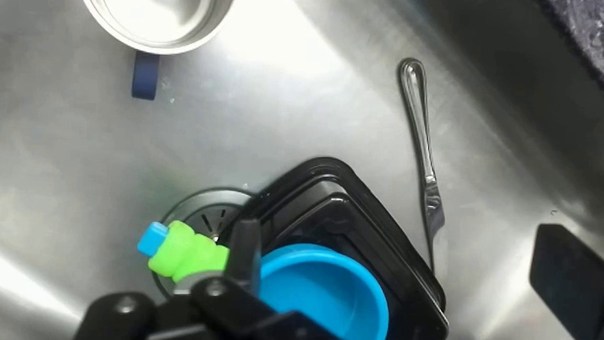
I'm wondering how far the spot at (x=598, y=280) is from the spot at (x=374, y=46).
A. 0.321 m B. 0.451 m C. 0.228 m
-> A
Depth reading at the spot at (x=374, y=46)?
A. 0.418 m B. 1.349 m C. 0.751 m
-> A
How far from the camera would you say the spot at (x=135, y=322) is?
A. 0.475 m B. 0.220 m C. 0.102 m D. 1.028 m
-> C
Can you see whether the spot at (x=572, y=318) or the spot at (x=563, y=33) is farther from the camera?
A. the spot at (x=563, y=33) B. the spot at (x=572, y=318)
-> A
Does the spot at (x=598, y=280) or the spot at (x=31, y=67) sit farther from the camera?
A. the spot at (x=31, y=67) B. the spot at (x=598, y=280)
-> A
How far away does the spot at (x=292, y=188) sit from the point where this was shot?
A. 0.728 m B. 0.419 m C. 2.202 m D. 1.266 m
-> B
